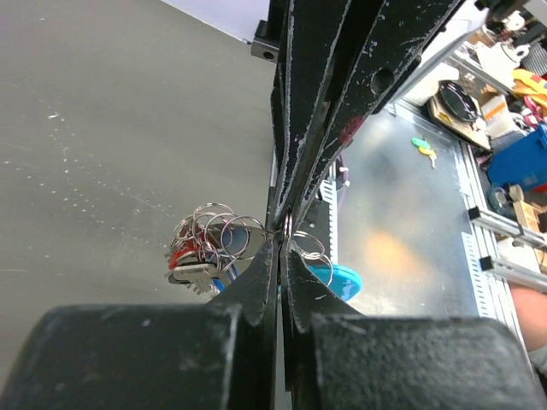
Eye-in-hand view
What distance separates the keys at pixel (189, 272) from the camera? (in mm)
179 millimetres.
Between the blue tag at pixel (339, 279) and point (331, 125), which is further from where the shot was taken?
The blue tag at pixel (339, 279).
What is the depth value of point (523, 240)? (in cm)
81.7 centimetres.
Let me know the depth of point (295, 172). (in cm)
14.2 centimetres.
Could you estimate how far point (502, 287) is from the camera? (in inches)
28.6 inches.
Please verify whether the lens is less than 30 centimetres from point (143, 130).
No.
